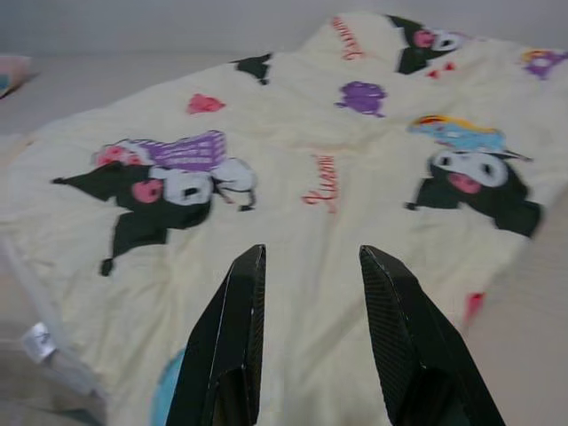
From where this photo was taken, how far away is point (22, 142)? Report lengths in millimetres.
560 millimetres
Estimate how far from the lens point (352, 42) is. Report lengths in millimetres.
823 millimetres
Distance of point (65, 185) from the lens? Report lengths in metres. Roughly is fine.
0.48 metres
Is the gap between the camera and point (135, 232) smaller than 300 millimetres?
no
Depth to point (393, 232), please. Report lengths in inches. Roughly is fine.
18 inches
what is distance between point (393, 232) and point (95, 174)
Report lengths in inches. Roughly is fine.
16 inches
